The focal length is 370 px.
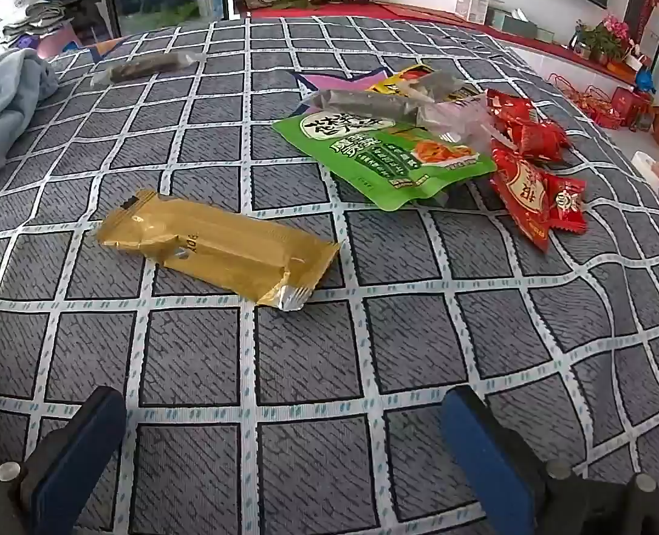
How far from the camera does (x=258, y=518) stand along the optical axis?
0.10 m

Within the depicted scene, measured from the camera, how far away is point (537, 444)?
0.12m

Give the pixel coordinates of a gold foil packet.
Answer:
[217, 247]

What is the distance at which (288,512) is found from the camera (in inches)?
3.95

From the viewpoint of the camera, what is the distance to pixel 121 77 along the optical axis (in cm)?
28.9

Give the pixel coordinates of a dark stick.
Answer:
(144, 67)

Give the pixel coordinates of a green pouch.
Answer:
(389, 154)

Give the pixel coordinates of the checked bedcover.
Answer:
(291, 356)
